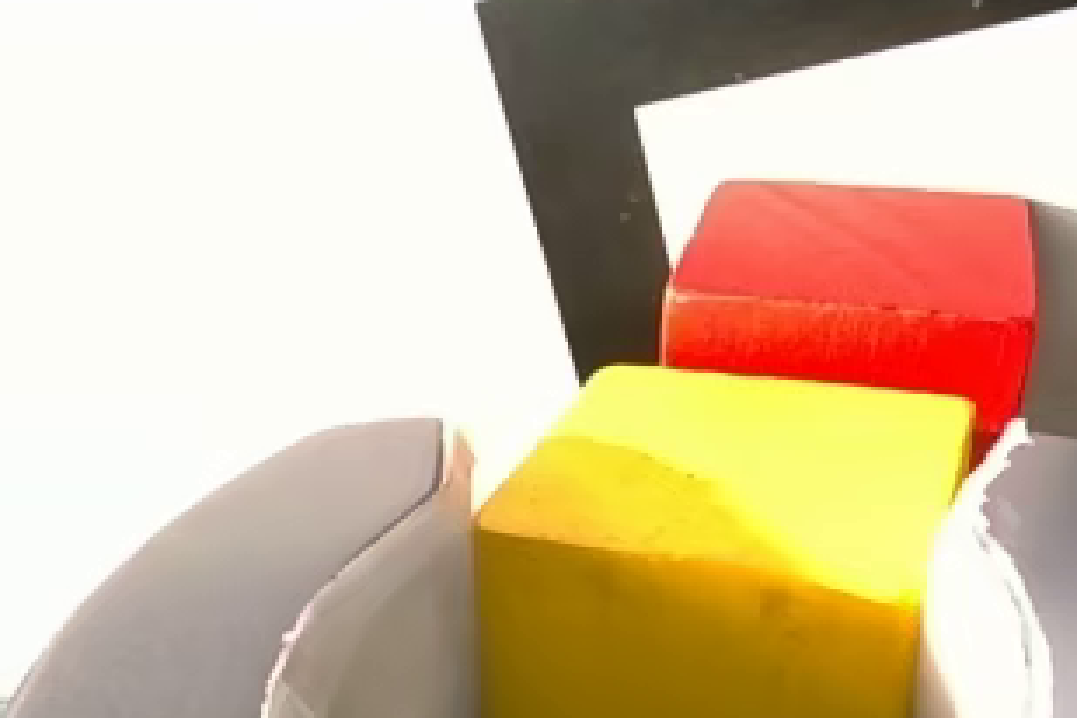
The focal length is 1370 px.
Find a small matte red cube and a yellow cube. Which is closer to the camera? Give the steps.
Small matte red cube: at (904, 291), depth ≈ 15.1 cm
Yellow cube: at (684, 702), depth ≈ 11.3 cm
Compare the depths: 11.3 < 15.1
Closer to the camera: yellow cube
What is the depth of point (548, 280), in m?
0.201
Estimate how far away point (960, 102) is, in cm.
17.2
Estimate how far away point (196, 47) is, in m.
0.197
